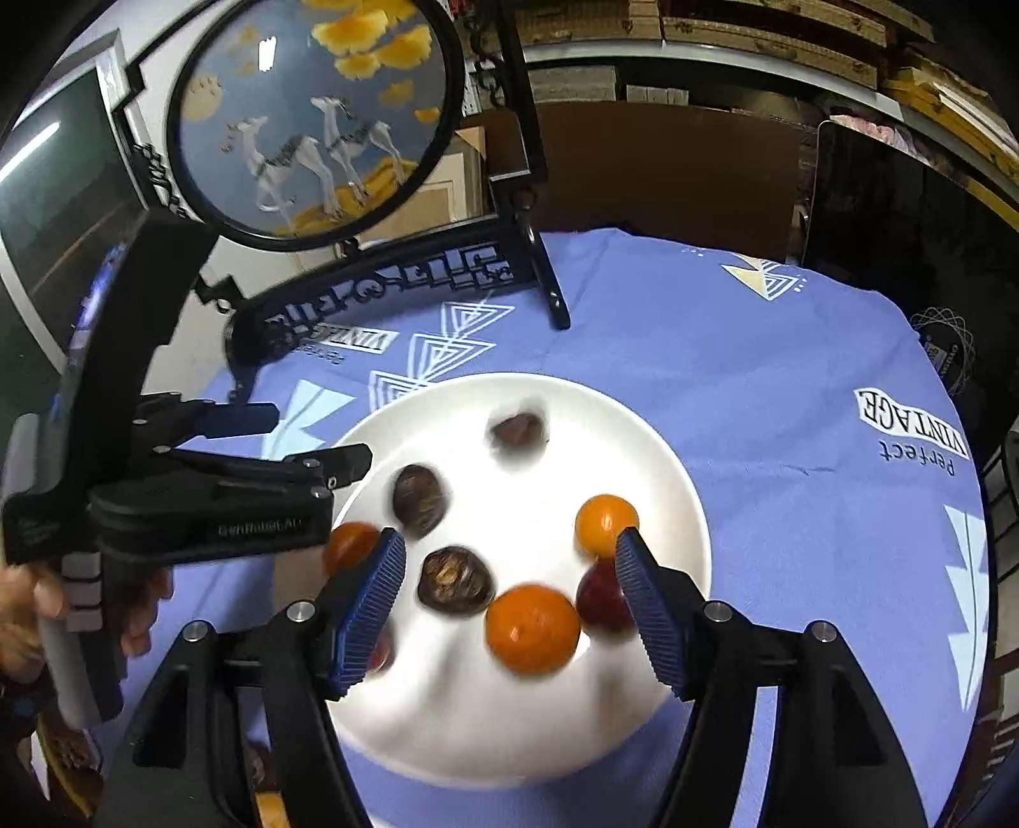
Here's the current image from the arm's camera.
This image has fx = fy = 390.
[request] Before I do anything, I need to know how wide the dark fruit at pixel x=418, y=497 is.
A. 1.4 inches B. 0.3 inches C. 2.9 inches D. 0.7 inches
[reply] A. 1.4 inches
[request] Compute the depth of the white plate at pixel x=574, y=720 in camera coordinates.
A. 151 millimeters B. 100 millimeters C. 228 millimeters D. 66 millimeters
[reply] A. 151 millimeters
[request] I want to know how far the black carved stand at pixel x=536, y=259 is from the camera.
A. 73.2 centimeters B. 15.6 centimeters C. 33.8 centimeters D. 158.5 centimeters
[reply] C. 33.8 centimeters
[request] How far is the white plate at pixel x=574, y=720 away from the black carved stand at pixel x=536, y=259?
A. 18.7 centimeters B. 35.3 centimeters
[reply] B. 35.3 centimeters
